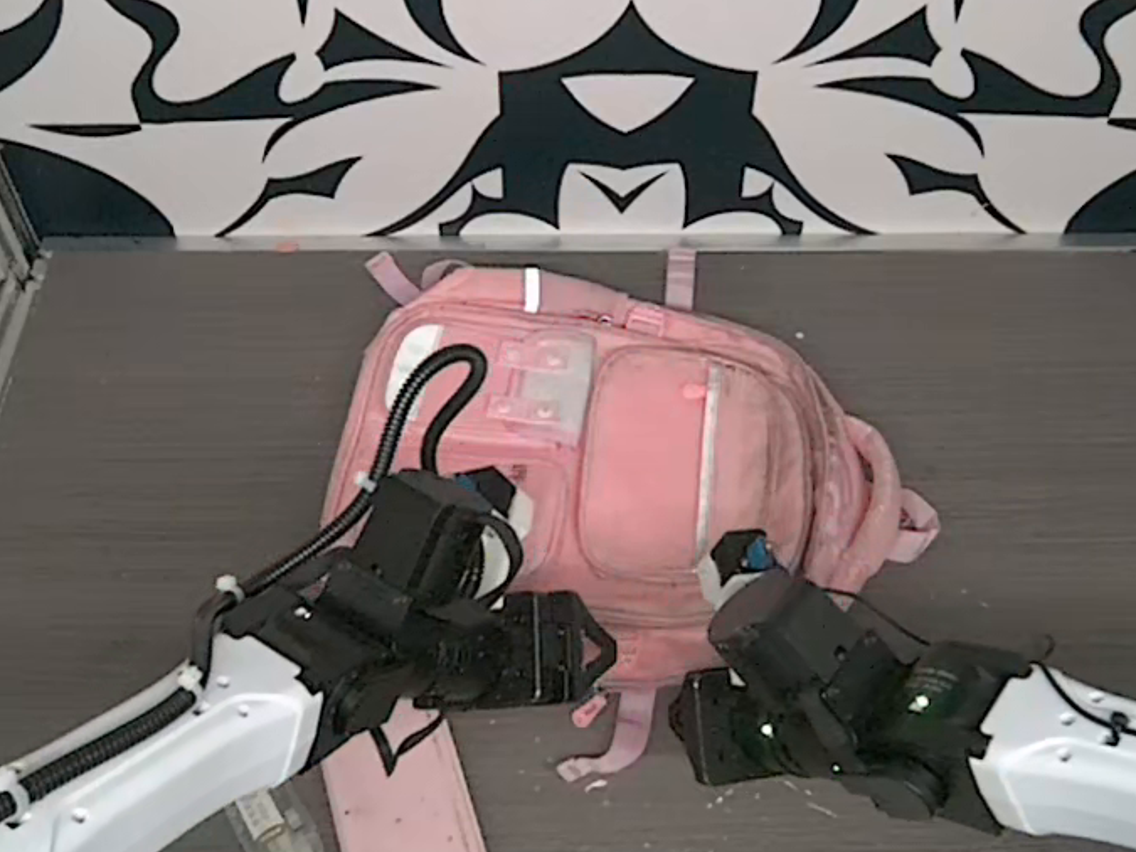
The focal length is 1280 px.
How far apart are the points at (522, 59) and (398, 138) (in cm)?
14.3
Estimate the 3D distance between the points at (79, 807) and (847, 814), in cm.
57.6
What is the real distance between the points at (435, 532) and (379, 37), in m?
0.595
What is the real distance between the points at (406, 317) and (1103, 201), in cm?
69.3
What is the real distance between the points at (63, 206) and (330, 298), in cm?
28.1
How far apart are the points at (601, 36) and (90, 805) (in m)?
0.806
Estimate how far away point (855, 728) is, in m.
0.650
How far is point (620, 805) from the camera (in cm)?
89.6
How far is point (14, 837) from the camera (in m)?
0.459
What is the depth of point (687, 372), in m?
1.065
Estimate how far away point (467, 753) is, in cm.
91.0
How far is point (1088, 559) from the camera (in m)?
1.033
